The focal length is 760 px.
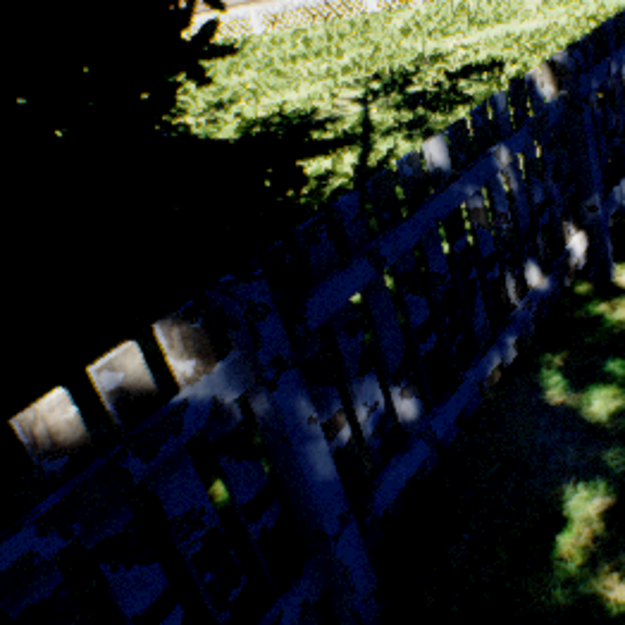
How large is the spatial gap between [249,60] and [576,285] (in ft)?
54.9

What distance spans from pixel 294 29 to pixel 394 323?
22.5m

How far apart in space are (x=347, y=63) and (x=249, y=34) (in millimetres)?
13042

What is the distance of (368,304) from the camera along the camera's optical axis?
9.24 feet

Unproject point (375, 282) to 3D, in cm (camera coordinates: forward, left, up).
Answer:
(284, -24, 12)

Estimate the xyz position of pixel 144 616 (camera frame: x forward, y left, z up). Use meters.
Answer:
(2.19, 0.42, -0.79)

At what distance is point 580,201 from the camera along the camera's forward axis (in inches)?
169

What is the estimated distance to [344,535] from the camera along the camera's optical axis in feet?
8.68

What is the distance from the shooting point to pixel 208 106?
14.8 m

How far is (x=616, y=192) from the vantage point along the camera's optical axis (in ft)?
15.1

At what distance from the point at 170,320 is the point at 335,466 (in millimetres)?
777

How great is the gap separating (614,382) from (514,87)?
1.55 metres

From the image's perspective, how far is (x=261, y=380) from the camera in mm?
2351

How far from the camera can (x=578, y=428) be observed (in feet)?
11.2

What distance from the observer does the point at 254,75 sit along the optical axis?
58.7 ft

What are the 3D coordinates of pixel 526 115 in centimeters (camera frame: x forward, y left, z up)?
(368, -107, 100)

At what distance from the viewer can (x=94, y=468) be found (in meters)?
2.01
